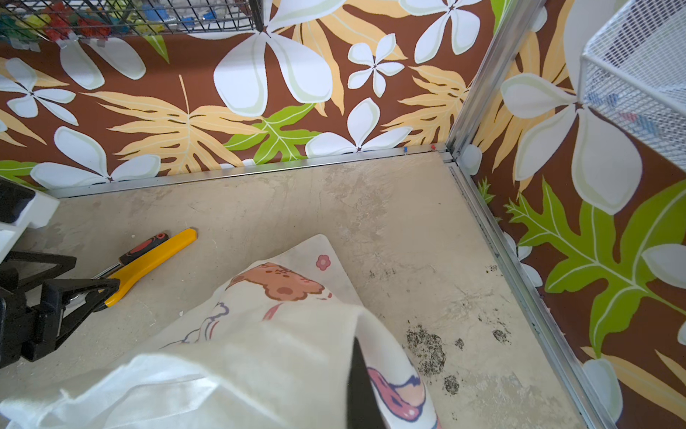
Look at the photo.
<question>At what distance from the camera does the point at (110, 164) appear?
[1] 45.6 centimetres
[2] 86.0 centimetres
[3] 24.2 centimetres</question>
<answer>1</answer>
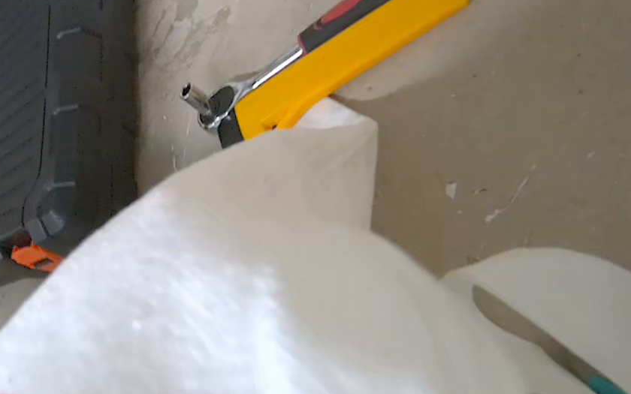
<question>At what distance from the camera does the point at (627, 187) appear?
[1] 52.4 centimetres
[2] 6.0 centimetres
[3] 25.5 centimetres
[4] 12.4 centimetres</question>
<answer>3</answer>
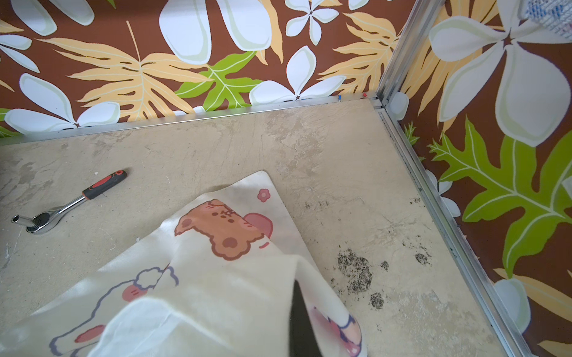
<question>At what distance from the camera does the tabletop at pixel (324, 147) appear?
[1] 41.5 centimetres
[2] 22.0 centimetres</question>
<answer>1</answer>
